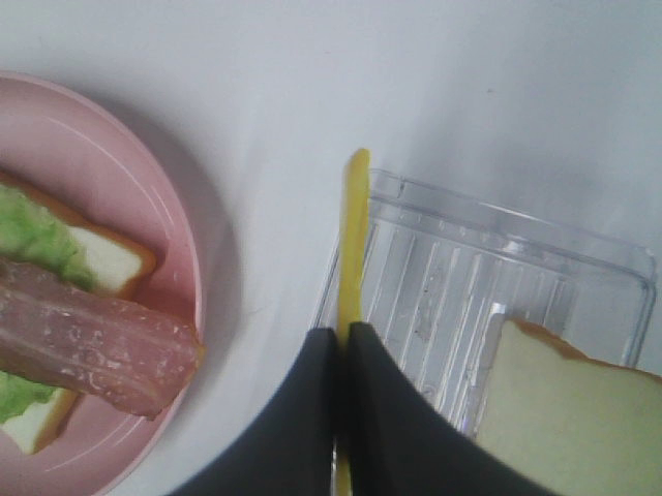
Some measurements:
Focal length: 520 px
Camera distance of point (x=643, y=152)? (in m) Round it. 0.26 m
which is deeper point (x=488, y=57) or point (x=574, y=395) point (x=488, y=57)
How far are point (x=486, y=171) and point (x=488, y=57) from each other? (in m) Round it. 0.06 m
